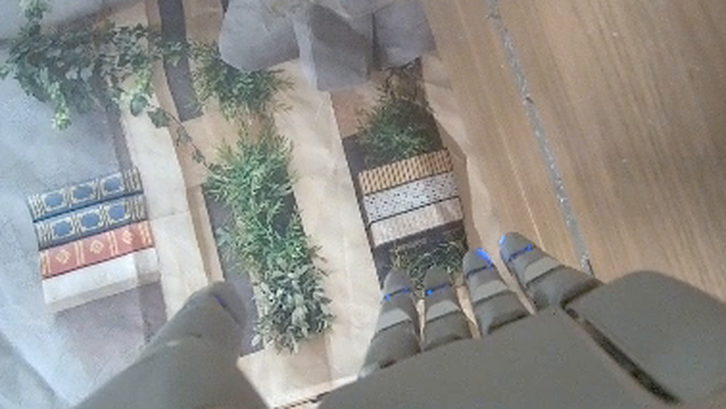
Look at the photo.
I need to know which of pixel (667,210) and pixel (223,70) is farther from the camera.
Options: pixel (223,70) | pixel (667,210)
pixel (223,70)
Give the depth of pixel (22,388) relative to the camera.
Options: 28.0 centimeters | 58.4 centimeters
58.4 centimeters
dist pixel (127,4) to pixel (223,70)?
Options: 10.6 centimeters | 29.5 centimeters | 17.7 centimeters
17.7 centimeters
